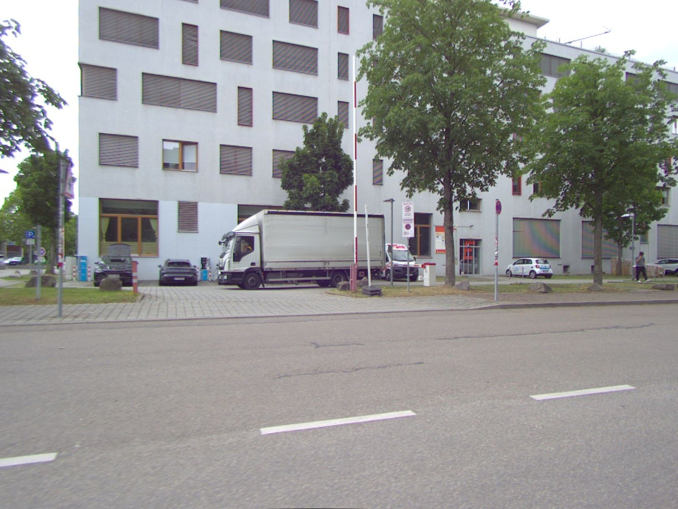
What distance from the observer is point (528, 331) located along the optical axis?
8.03m

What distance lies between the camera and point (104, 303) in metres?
9.89

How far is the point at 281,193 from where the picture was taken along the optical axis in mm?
29324

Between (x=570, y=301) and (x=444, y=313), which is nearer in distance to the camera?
(x=444, y=313)

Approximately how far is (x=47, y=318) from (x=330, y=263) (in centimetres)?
1304

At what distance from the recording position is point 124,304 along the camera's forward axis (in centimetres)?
980

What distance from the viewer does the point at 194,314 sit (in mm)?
8916

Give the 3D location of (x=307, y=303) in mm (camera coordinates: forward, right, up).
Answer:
(11222, -847, -1259)

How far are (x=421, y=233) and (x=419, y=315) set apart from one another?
28.7m

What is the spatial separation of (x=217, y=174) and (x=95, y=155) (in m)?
7.23

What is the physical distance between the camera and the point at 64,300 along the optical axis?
10070 millimetres

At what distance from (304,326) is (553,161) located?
16630 mm

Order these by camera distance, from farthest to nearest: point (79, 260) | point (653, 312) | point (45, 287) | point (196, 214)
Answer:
point (196, 214)
point (79, 260)
point (45, 287)
point (653, 312)

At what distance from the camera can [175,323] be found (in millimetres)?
7954

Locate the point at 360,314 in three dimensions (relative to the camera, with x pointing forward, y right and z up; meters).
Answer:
(9.64, 0.49, -1.33)

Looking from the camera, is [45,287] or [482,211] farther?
[482,211]

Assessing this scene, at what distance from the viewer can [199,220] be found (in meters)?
27.1

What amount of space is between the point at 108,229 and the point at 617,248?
4255cm

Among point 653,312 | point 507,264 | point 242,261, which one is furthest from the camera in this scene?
point 507,264

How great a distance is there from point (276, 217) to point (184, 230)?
10760 mm

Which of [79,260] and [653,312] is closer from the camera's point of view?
[653,312]

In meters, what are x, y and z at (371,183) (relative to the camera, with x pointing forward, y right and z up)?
(32.13, 2.45, 5.24)

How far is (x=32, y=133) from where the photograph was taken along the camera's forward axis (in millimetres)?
10898
